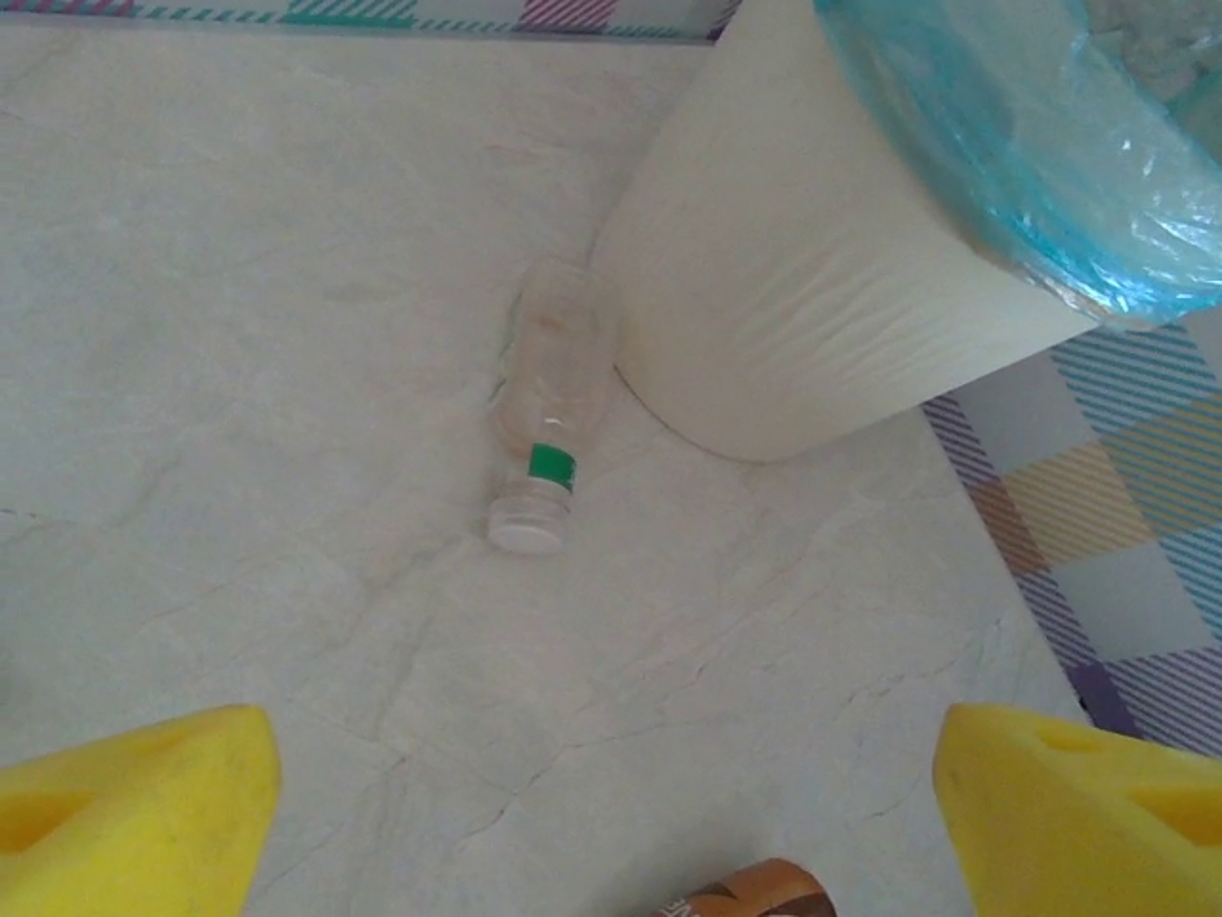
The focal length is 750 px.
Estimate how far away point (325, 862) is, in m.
0.318
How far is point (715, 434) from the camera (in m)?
0.474
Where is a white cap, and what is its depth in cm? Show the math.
Location: (527, 514)
Edges: (524, 552), (532, 478)
Size in the image = √((532 - 524)² + (552 - 478)²) = 74 px
True size ≈ 4.0 cm
Distance from the camera = focal length · true size / size in the image = 750 · 4.0 / 74 = 40.5 cm
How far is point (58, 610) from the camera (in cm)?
30.7
